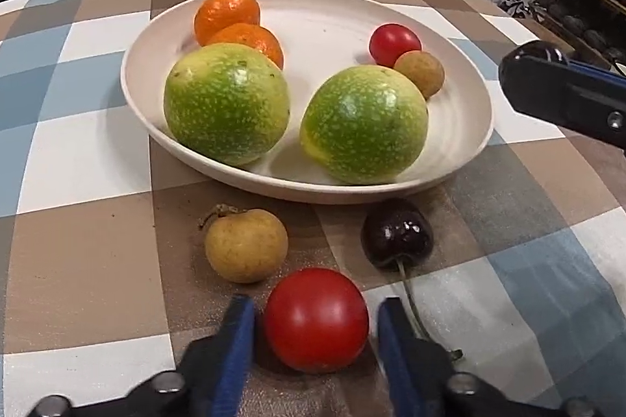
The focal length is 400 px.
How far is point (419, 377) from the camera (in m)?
0.081
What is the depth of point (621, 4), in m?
0.942
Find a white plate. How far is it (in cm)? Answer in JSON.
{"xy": [325, 29], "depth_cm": 26.3}
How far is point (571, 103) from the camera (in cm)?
9.6
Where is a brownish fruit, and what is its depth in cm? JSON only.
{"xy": [422, 67], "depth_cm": 20.5}
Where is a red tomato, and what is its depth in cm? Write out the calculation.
Location: (317, 319)
Endpoints: (263, 320), (368, 320)
Size in pixels = 368 - 263 = 105 px
Physical size ≈ 3.0 cm
Depth = focal length · physical size / size in pixels = 400 · 3.0 / 105 = 11.4 cm
